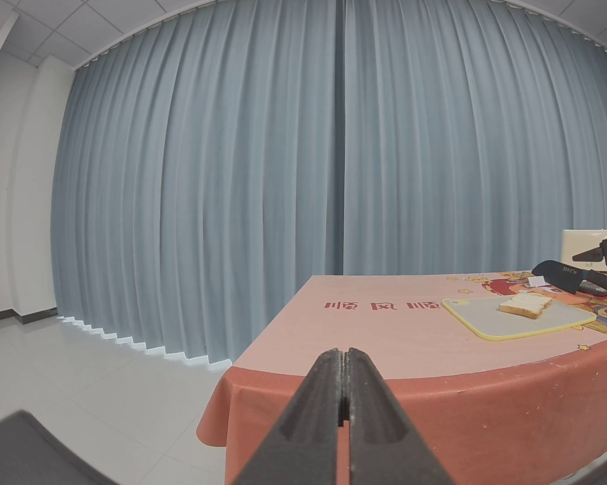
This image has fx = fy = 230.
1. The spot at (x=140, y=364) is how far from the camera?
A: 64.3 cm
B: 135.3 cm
B
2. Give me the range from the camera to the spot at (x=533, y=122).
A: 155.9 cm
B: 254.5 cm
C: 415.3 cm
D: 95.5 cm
D
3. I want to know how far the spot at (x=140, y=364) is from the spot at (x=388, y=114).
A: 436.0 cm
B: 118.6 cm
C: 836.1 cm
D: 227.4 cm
D
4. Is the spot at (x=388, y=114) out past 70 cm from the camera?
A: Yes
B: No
A
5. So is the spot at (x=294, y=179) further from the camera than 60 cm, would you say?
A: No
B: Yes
B
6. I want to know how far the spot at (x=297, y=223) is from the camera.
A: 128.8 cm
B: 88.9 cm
A
